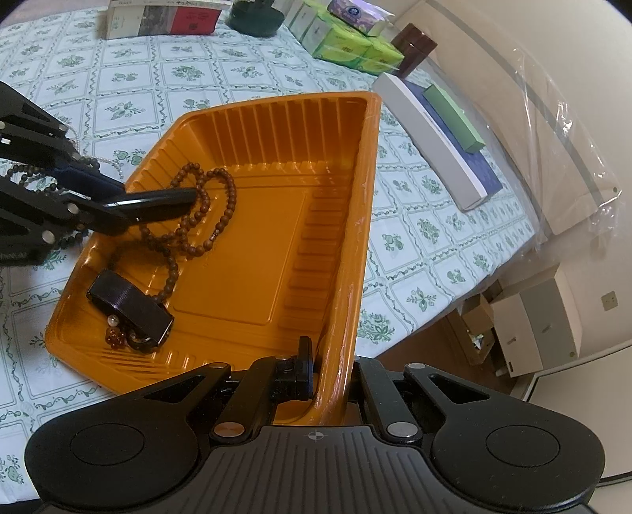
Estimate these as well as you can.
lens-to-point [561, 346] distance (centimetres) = 91.8
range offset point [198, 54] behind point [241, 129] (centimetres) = 10.1
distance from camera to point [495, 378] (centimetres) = 120.2
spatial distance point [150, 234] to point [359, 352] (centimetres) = 22.5
